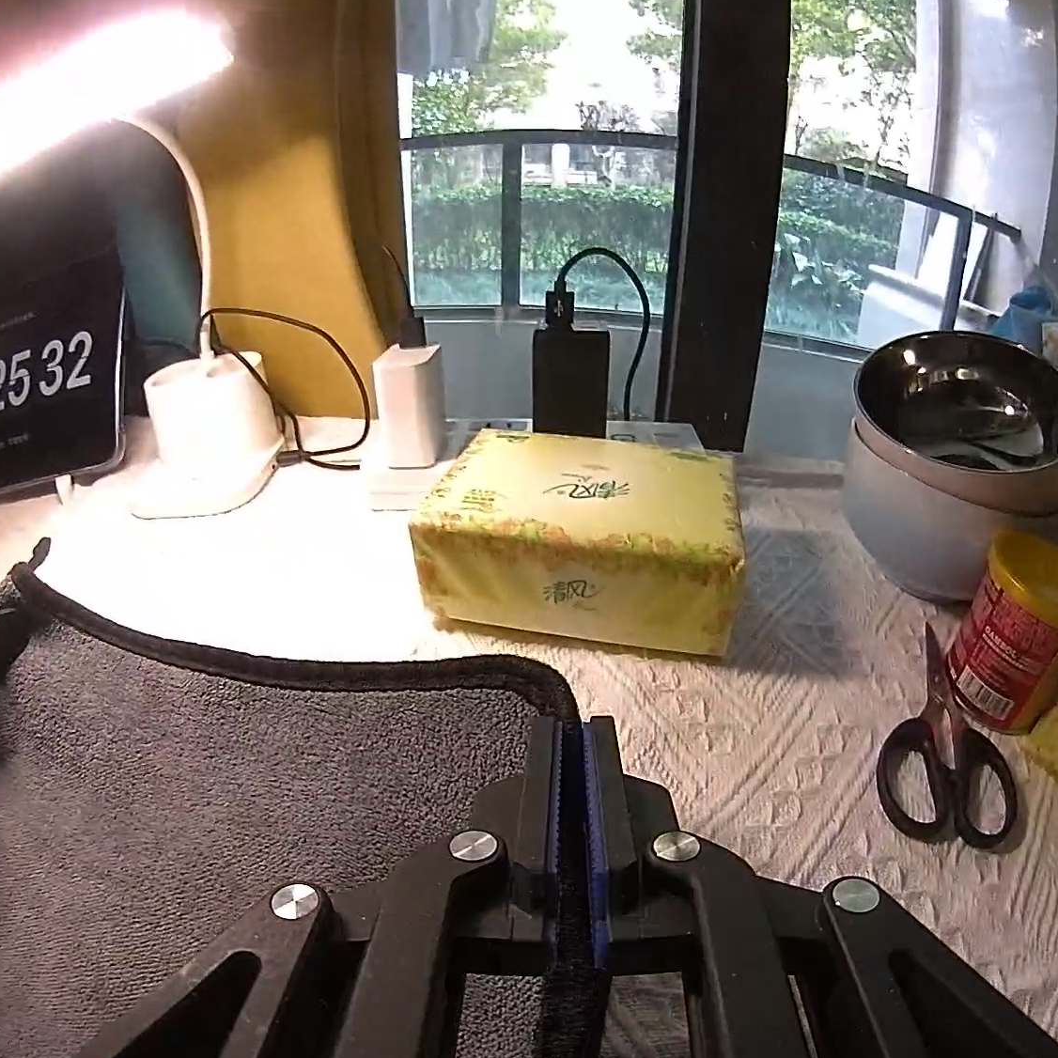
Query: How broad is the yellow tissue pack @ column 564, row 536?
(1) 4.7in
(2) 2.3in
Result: 1
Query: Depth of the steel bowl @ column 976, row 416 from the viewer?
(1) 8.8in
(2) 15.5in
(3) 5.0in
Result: 1
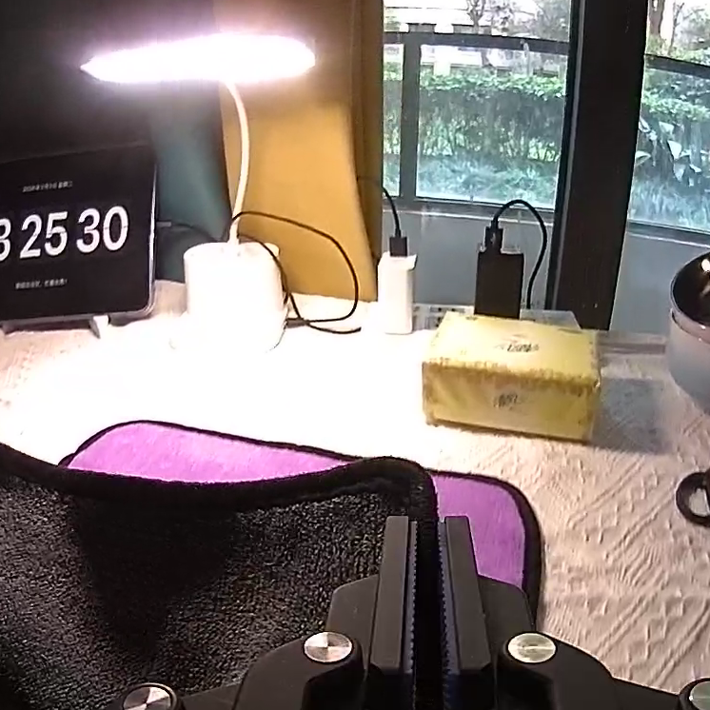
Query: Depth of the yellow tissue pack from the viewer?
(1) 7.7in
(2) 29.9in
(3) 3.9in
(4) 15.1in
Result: 4
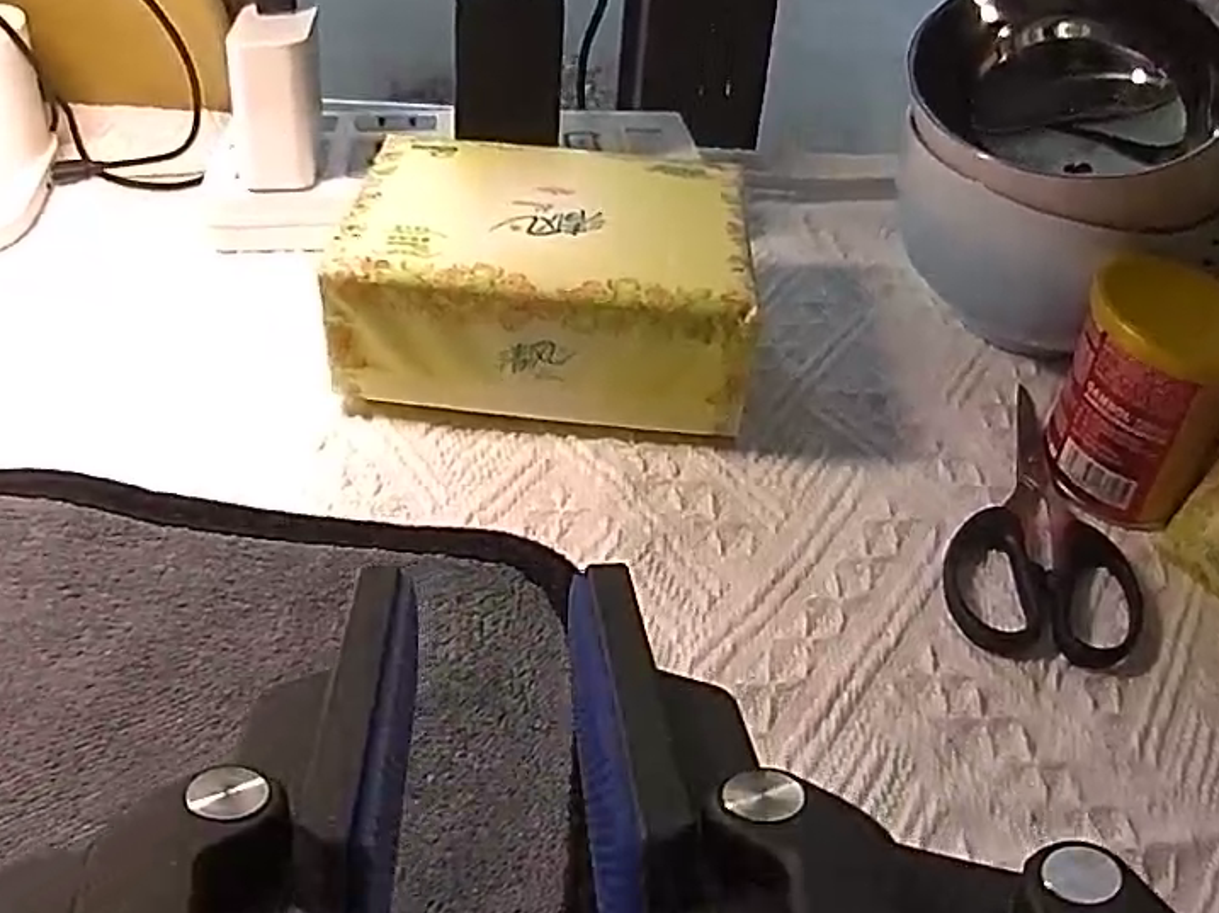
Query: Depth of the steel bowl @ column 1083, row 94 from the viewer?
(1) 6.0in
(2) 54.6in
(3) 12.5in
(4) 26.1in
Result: 3
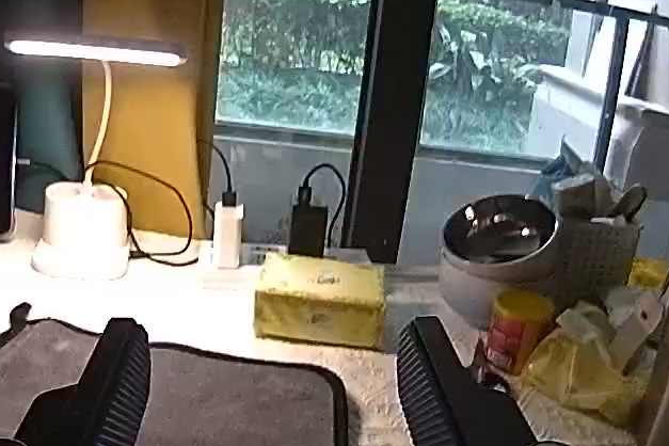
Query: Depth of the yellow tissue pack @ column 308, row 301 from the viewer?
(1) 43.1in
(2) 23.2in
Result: 2
